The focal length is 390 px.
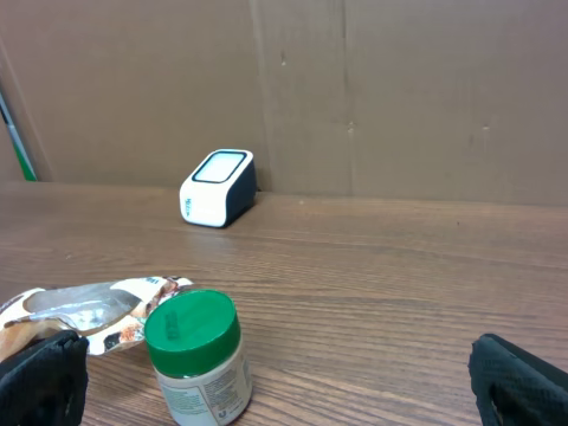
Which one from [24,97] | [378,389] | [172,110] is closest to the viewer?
[378,389]

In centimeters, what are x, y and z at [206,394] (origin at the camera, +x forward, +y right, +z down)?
(26.3, -5.3, 12.4)

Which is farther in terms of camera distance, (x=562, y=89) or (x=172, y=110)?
(x=172, y=110)

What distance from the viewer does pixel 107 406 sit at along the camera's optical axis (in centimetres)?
31.5

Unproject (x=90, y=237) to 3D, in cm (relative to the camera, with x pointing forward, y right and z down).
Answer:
(62.1, -31.2, 3.9)

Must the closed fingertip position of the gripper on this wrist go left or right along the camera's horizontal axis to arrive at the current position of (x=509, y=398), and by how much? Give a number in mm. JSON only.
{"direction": "right", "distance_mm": 47}

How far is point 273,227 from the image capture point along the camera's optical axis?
0.578 meters

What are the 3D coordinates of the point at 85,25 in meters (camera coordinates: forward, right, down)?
(0.729, -0.378, -0.358)

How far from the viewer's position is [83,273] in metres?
0.516

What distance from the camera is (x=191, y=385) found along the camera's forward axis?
0.845ft

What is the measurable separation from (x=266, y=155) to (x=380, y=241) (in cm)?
27.8

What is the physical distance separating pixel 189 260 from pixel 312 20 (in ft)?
1.262

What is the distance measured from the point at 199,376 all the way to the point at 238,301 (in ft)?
0.552

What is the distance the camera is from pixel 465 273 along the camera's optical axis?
42.2 centimetres

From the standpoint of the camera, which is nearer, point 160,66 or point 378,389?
point 378,389

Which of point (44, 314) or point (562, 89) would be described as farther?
point (562, 89)

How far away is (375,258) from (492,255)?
0.447ft

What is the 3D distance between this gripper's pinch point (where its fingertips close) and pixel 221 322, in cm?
18.3

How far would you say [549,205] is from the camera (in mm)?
543

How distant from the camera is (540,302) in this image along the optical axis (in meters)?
0.368

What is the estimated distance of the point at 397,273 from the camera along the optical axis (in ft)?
1.432

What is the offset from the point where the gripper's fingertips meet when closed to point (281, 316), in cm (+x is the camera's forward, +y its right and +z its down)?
(29.8, -0.4, 7.1)

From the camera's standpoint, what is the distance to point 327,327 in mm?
371

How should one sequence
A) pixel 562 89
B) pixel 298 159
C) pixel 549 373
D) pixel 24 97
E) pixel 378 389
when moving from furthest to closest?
1. pixel 24 97
2. pixel 298 159
3. pixel 562 89
4. pixel 378 389
5. pixel 549 373

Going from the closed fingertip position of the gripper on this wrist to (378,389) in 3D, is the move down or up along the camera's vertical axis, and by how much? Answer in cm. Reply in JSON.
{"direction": "down", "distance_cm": 10.5}

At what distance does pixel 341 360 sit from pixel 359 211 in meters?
0.303

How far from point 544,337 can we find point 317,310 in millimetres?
203
